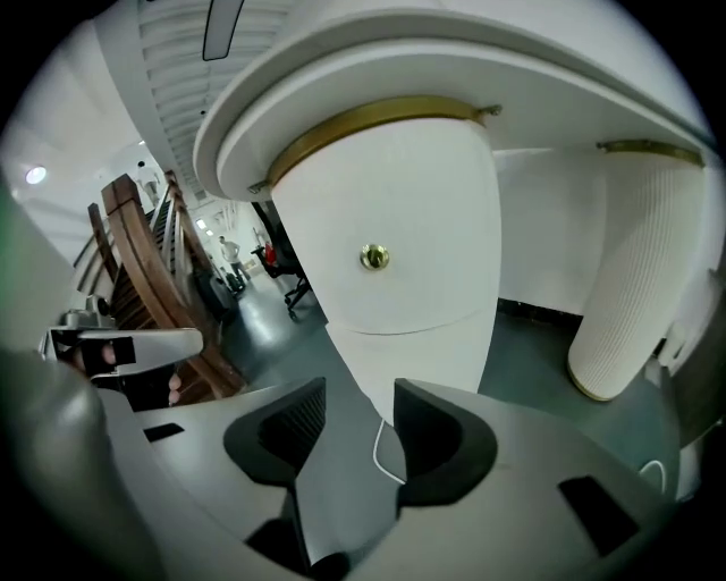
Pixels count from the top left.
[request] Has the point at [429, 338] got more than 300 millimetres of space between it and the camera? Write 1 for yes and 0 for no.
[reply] 0
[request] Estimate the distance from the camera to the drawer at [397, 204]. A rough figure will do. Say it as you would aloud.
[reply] One hundred thirty-five millimetres
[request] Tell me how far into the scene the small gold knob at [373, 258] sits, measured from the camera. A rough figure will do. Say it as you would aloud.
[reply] One hundred fifty-two millimetres
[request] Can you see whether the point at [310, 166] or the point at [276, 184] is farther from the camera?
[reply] The point at [276, 184]
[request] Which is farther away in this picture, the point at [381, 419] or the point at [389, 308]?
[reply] The point at [381, 419]
